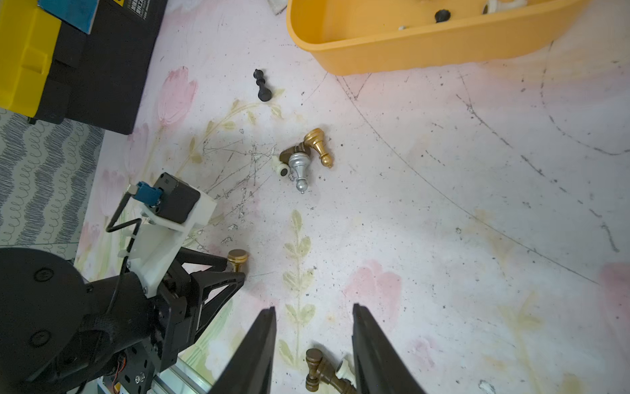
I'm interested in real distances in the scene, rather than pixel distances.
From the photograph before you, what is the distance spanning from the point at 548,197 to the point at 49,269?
1.081 ft

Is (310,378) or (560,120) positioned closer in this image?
(560,120)

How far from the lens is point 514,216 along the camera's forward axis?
0.18 meters

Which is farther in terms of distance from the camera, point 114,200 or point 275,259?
point 114,200

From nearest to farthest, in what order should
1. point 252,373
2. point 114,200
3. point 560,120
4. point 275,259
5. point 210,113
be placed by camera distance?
point 252,373 → point 560,120 → point 275,259 → point 210,113 → point 114,200

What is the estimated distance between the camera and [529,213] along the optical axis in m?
0.18

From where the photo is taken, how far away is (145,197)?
183 mm

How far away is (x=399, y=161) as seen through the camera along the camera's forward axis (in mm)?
225

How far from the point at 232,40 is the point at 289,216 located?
288 millimetres

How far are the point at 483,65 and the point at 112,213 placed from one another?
25.03 inches

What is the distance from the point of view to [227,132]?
335 mm

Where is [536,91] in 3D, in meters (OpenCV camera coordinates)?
(0.181, -0.080, 0.185)

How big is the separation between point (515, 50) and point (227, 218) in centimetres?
34.2

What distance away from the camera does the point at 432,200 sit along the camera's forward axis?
0.21 meters

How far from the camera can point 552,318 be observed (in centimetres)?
16.8

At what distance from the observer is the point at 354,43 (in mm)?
188

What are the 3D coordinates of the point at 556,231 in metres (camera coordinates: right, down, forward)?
(0.179, 0.023, 0.172)

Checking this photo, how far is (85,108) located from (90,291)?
0.37 m

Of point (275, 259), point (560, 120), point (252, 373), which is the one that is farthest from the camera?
point (275, 259)

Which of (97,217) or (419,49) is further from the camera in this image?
(97,217)

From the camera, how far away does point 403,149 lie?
22.5 centimetres

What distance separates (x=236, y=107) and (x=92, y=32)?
287 millimetres

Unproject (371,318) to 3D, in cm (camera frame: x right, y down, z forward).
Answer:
(2.1, 4.2, 8.5)
